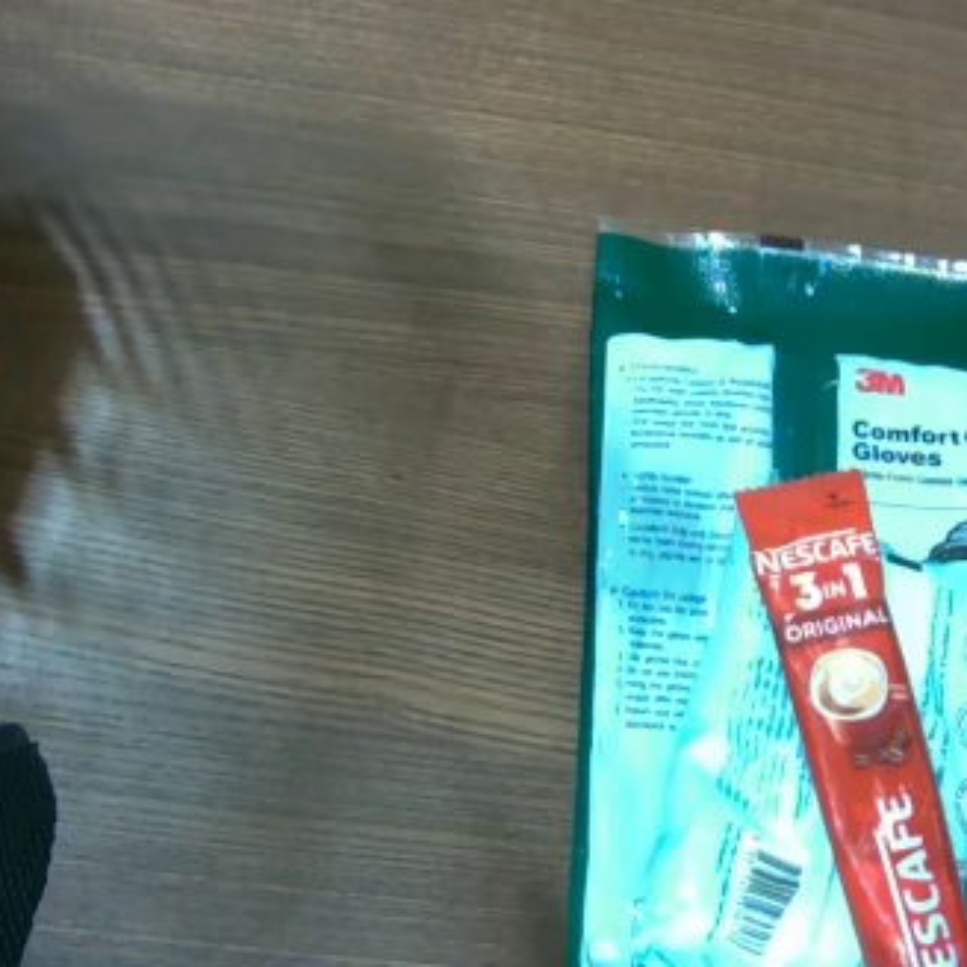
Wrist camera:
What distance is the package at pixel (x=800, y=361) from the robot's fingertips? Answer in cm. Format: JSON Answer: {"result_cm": 21.9}
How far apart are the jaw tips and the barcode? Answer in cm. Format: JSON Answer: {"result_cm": 15.2}
